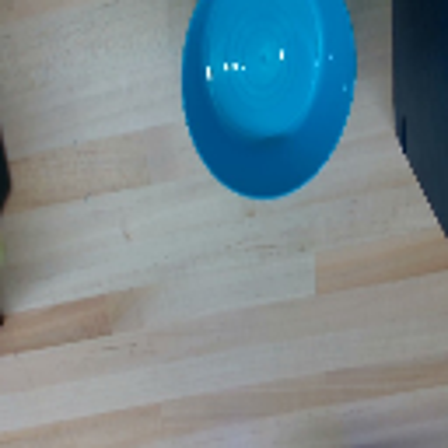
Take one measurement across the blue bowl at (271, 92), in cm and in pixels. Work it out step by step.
Actual size ≈ 11.2 cm
Opposite edges: (183, 99), (351, 99)
Size in pixels = 351 - 183 = 168 px
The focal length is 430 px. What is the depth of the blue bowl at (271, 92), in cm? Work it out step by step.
Depth = focal length * actual size / size in pixels = 430 * 11.2 / 168 = 28.7 cm
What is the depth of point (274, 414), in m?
0.414
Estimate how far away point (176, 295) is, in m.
0.367
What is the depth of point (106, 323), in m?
0.377
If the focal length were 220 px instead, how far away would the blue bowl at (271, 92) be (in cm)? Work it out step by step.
Depth = focal length * actual size / size in pixels = 220 * 11.2 / 168 = 14.7 cm
